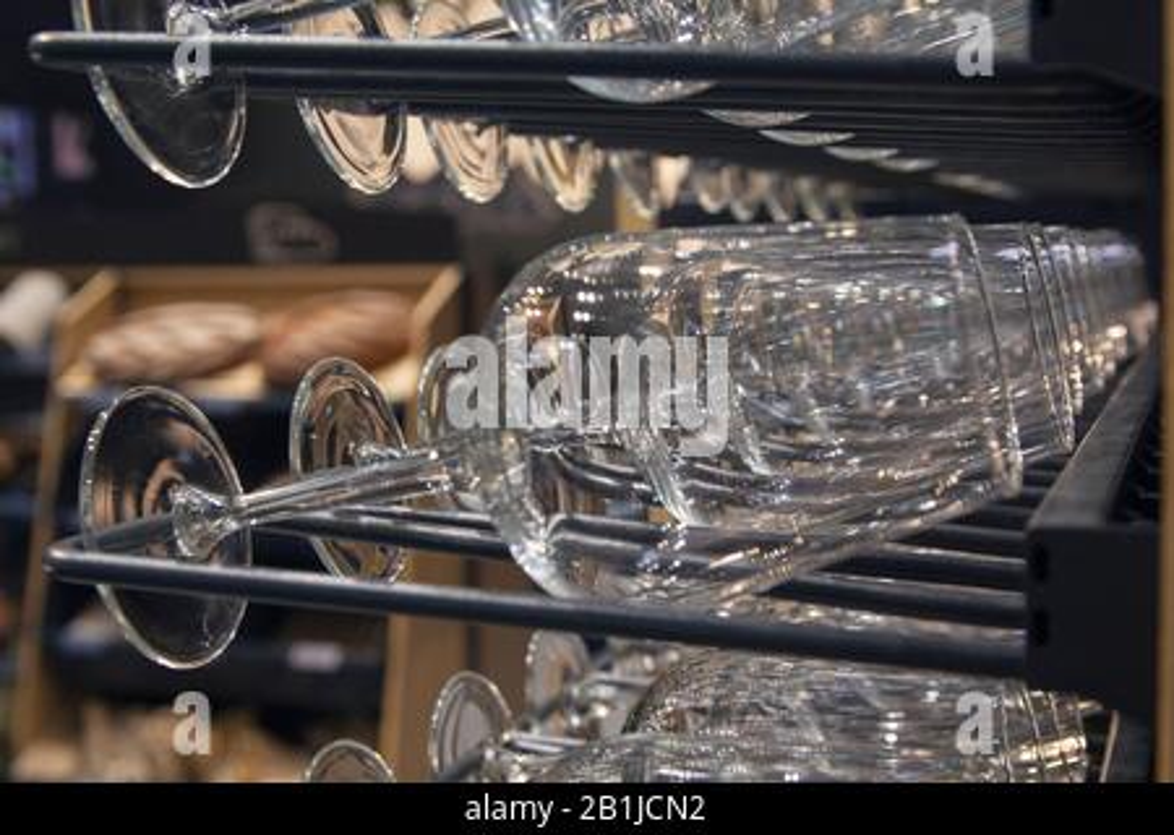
Along the camera's viewing axis, the metal rack at x=846, y=588 is 66.7 centimetres out.
The depth of the stemware at x=606, y=463 is 63.9 centimetres.
The vector from the metal bar at x=530, y=63 to the glass foot at x=150, y=489 has a length of 17.6 centimetres.
The picture puts pixel x=883, y=499 at a depth of 64.1 centimetres.
The distance from the camera to the black bar at x=541, y=611 is 60.4 centimetres.
Behind the metal bar at x=530, y=63, at a greater camera distance, sits the glass foot at x=150, y=489, by 11.5 centimetres.
The camera is separated from pixel x=585, y=324 by 63.4 centimetres.
